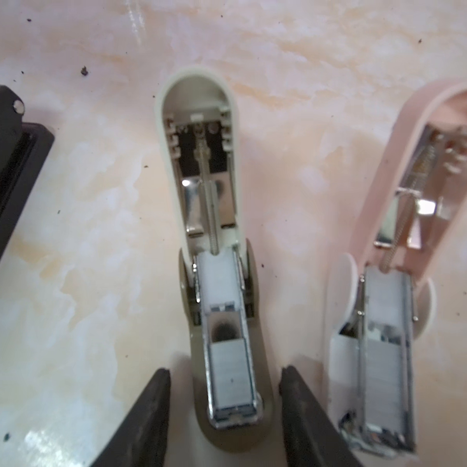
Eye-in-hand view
Operator: Would the pink stapler at pixel x=419, y=226 get closer to the centre if the camera's view shifted right?
[A] yes
[B] no
Robot: A
Operator: If the gripper drifted off the beige stapler at pixel x=217, y=259 and ended up over the pink stapler at pixel x=419, y=226, which way did it drift, left or right?
[A] left
[B] right
Robot: B
